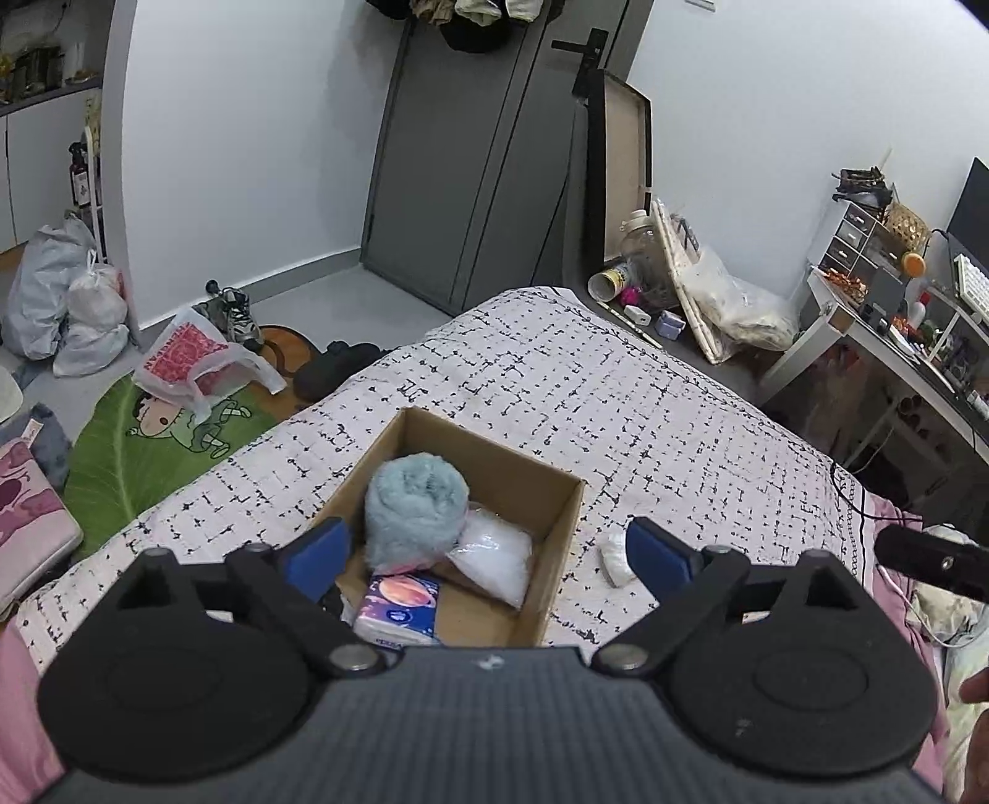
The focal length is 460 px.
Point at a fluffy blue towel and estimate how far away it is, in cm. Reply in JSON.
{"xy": [417, 495], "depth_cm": 32.6}
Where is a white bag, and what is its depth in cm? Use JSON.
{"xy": [190, 367], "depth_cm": 91.9}
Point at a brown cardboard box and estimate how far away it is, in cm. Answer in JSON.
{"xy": [533, 495], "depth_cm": 35.9}
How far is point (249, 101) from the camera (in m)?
0.903
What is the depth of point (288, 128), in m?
1.071
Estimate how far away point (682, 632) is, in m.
0.064
